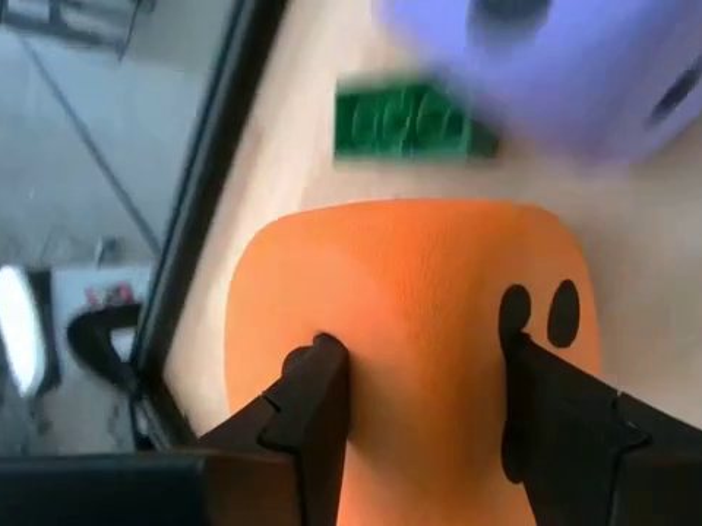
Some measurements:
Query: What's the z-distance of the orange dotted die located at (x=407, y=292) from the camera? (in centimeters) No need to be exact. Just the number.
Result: 9
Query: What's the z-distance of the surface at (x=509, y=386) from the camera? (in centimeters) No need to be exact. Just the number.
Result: 9
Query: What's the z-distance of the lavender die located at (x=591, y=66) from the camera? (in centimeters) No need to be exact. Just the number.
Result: 9
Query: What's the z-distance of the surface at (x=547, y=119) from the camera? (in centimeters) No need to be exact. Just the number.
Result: 11
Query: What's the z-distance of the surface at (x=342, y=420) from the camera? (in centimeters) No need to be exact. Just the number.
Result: 9
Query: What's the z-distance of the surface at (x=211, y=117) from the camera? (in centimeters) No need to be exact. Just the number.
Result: 27
